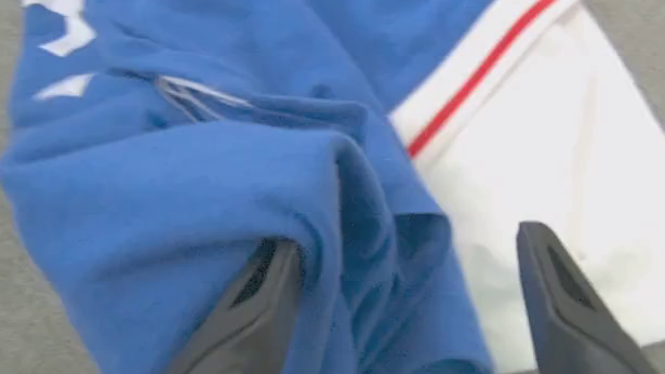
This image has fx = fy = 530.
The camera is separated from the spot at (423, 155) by 18.1 cm.
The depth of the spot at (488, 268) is 17.0 cm.
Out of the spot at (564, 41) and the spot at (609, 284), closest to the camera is the spot at (609, 284).
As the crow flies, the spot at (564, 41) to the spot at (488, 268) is 9.2 cm.
